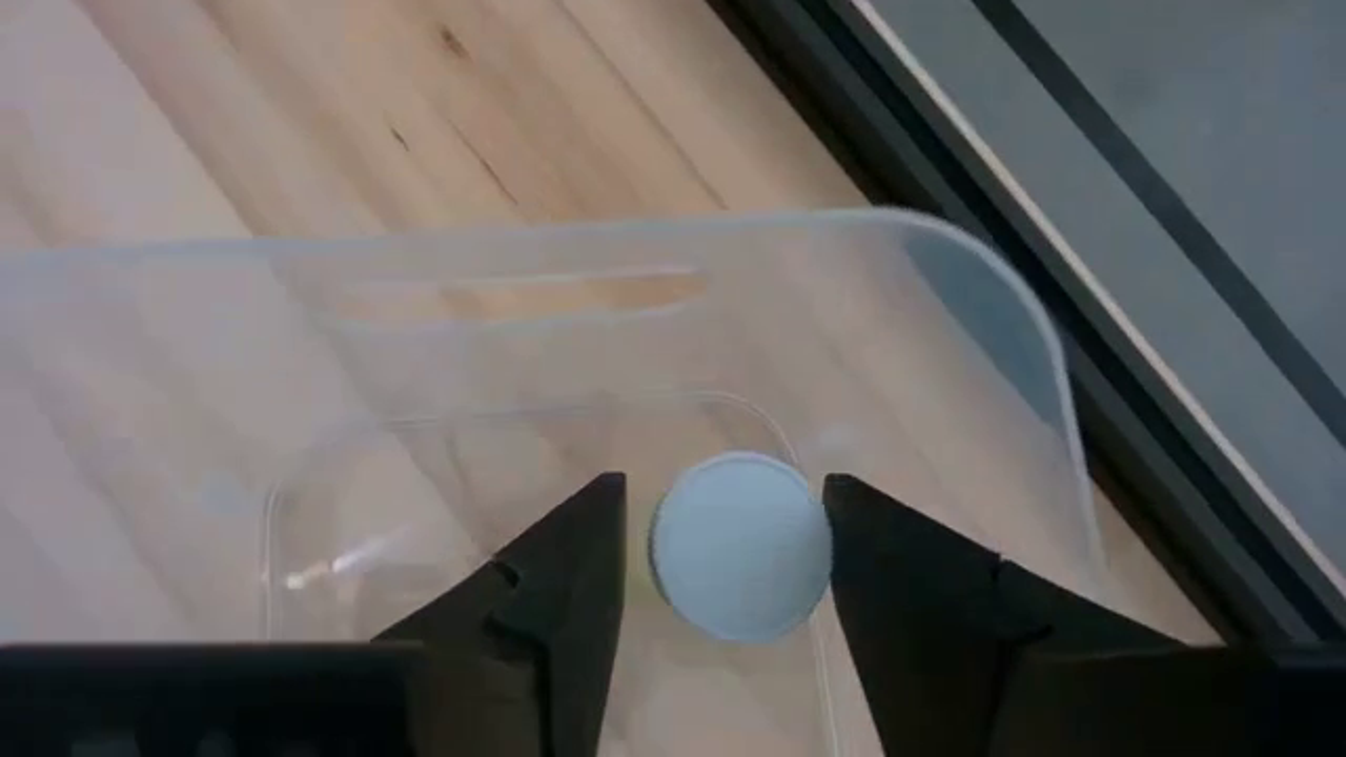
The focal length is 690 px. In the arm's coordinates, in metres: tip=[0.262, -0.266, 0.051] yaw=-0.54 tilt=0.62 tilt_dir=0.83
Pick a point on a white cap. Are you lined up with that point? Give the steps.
White cap: at (741, 533)
Where the gripper would land if it went straight down: (737, 497)
Error right in the image ~ -0.002 m
Error up in the image ~ -0.006 m
Image right, in the arm's axes = (cos(yaw), sin(yaw)) = (cos(-0.54), sin(-0.54)) = (0.858, -0.514)
Image up, in the arm's axes = (-sin(yaw), cos(yaw)) = (0.514, 0.858)
Move = error right * image right + error up * image up = -0.002 * (0.858, -0.514) + (-0.006) * (0.514, 0.858) = (-0.005, -0.004) m
Target = tip + move = (0.262, -0.266) + (-0.005, -0.004) = (0.257, -0.270) m
Length of the move = sqrt((-0.005)**2 + (-0.004)**2) = 0.006 m
Lined up (within 0.02 m)? 0.006 < 0.02, so yes
